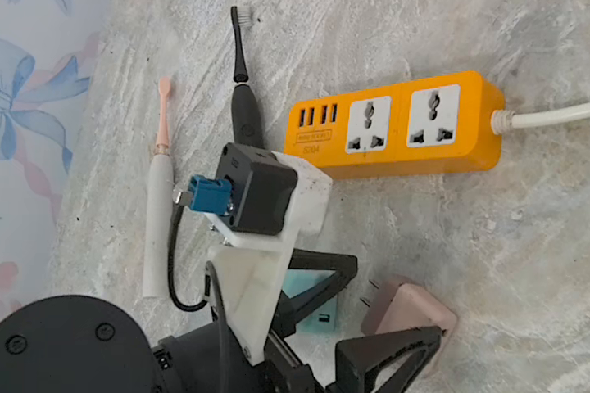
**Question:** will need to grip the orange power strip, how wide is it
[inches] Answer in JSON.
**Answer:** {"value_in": 2.2}

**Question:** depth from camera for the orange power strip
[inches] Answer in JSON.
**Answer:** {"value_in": 13.6}

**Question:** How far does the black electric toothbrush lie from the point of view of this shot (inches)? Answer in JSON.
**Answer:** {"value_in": 18.6}

